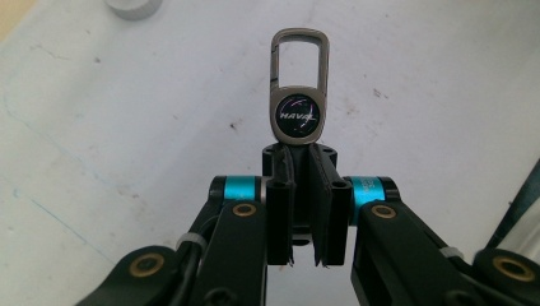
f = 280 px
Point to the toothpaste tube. I can't find the toothpaste tube in this picture.
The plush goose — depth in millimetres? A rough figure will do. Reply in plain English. No plush goose in view, so I can't say.
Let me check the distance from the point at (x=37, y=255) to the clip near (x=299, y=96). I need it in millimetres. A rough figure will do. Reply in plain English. ~297 mm
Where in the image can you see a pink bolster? I can't see the pink bolster here.
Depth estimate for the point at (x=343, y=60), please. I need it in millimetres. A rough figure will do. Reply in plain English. Maybe 278 mm.
